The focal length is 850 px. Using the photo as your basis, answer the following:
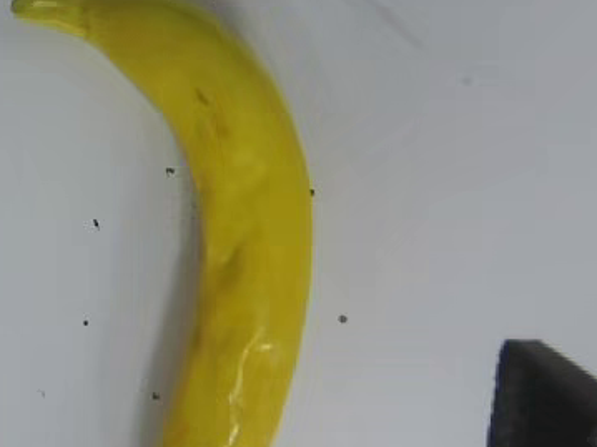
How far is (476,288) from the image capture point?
0.30 meters

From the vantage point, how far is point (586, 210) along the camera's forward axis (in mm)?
300

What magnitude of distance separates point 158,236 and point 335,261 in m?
0.06

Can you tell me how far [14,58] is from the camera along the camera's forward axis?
265 millimetres

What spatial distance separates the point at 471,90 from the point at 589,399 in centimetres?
19.8

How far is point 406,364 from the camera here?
0.965ft

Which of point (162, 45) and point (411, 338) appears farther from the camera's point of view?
point (411, 338)

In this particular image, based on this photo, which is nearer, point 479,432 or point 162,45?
point 162,45

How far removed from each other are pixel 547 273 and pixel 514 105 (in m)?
0.06

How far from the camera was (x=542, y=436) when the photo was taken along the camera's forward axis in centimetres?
11.1

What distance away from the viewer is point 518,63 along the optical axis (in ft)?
0.96

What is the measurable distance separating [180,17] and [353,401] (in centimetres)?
13.9

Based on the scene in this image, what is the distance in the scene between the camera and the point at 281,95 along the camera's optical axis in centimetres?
27.9

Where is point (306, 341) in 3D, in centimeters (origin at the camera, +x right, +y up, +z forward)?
(0.3, -3.9, 28.8)

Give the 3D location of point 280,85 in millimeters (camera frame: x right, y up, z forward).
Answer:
(-6, 46, 279)

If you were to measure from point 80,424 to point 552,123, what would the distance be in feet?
0.61

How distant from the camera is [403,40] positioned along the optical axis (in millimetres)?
285

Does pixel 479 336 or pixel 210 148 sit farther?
pixel 479 336

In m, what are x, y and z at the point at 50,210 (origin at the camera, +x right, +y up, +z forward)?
(-0.080, 0.004, 0.270)

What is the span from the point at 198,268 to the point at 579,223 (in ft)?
0.43

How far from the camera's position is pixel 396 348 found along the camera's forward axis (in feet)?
0.96
